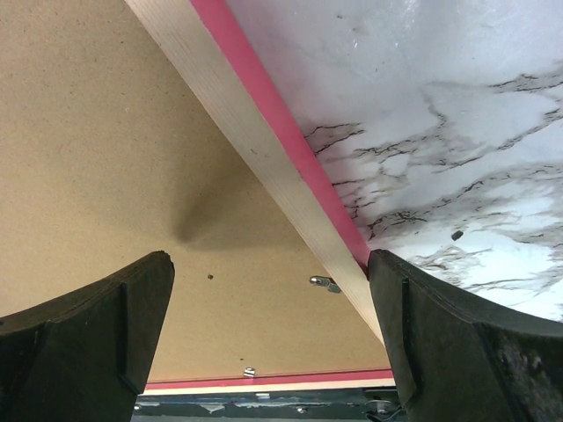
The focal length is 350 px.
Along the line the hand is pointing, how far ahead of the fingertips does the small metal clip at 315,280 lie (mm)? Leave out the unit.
8

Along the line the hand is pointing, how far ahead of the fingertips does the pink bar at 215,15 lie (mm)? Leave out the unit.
20

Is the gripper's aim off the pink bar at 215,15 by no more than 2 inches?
nope

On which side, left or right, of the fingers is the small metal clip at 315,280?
right

